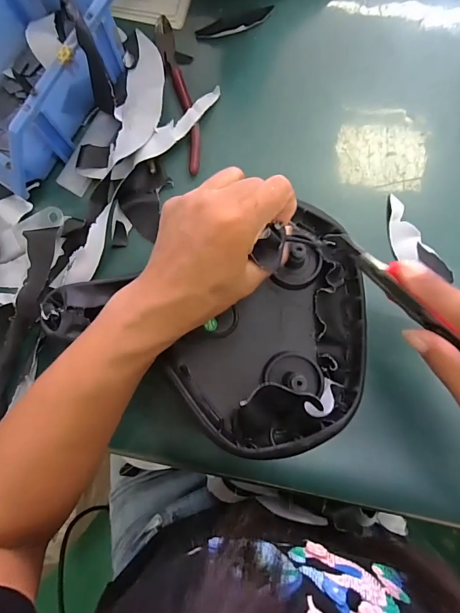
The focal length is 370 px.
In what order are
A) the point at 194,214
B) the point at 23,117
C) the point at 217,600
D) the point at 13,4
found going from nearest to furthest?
the point at 217,600 → the point at 194,214 → the point at 23,117 → the point at 13,4

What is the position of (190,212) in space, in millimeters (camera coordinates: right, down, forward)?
(-24, -56, 215)

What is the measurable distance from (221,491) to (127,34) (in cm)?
45.9

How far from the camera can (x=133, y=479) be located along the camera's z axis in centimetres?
45.7

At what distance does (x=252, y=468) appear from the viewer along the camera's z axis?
1.077 feet

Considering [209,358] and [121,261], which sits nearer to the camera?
[209,358]

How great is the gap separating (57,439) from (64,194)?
0.226 m

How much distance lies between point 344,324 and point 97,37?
0.298 m

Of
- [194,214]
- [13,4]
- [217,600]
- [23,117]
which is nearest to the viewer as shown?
[217,600]

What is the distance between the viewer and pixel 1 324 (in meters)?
0.307

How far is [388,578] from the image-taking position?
8.36 inches

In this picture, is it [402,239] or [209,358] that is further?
[402,239]

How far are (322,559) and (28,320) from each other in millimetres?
274

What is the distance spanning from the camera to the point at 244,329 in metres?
0.282

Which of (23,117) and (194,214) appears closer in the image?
(194,214)

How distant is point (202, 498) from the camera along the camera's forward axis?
399 mm

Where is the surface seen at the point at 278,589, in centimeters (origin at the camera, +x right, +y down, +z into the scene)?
(2.1, 13.0, 18.1)

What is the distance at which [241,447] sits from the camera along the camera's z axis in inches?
9.62

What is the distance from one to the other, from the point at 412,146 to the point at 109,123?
0.275 metres

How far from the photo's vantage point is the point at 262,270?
0.237 metres

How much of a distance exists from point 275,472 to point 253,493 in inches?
2.15

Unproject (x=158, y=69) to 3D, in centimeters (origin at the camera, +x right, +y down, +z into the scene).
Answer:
(-6.8, -22.2, 32.8)

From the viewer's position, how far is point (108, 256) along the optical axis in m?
0.326
